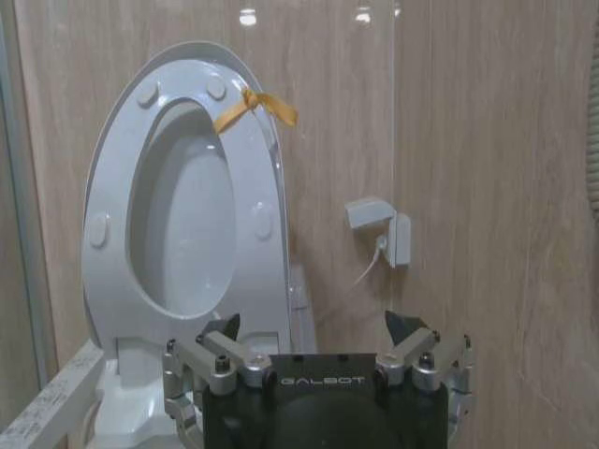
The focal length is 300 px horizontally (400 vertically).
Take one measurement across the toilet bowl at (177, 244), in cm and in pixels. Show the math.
Actual size ≈ 36.6 cm
Edges: (81, 250), (287, 238)
Size in the image = √((287 - 81)² + (250 - 238)²) = 206 px
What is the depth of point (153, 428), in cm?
57.1
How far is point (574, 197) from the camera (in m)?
0.302
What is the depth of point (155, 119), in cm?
55.0
